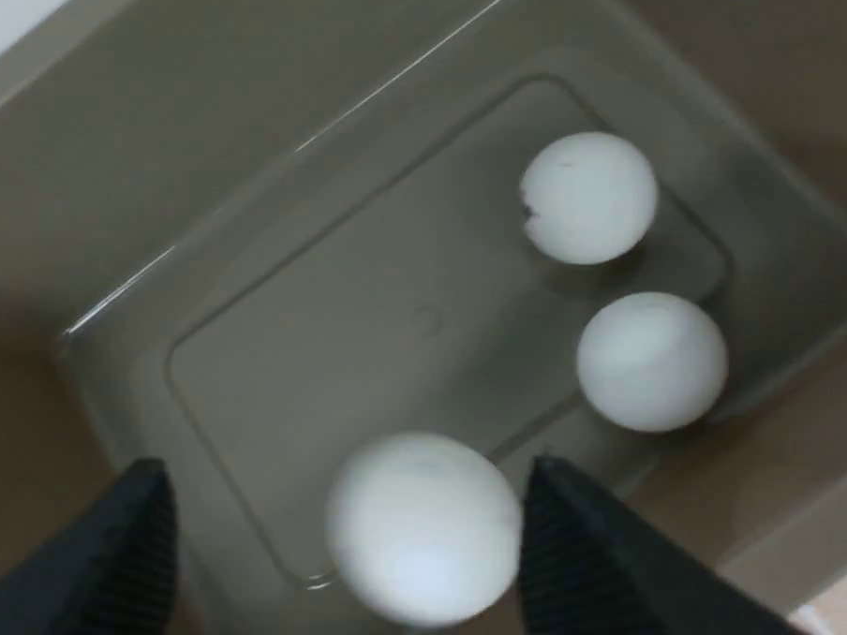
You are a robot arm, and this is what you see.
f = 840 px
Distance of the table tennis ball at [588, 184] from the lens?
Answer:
0.252 m
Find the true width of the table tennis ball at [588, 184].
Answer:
0.040 m
